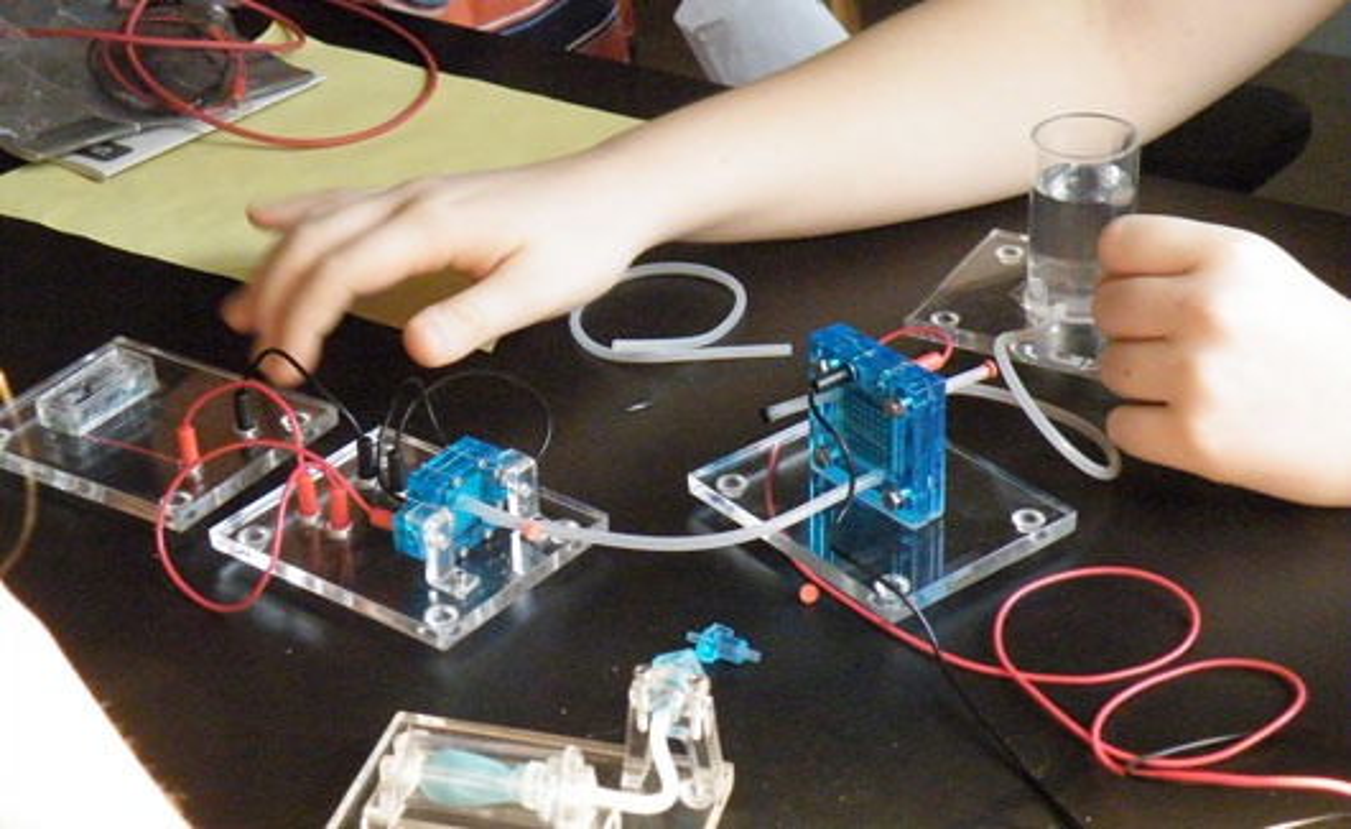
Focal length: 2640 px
The 3D distance between the clear acrylic base plate near x=396, y=572 and the clear plastic tube near x=666, y=539 comes to 4 in.
The true length of the glass beaker, not its pixel size, is 4 in.
Between the red wire near x=1122, y=697 and the white plastic tubing near x=681, y=343, the more distant from the lens is the white plastic tubing.
In the comparison between the small clear device near x=554, y=769 and the glass beaker, the closer to the camera is the small clear device.
From the viewpoint of this photo, the clear acrylic base plate near x=396, y=572 is 34 in away.
Based on the photo, the length of the clear acrylic base plate near x=396, y=572 is estimated at 5 in.
Relative to the camera, the clear plastic tube near x=666, y=539 sits at a depth of 34 in.
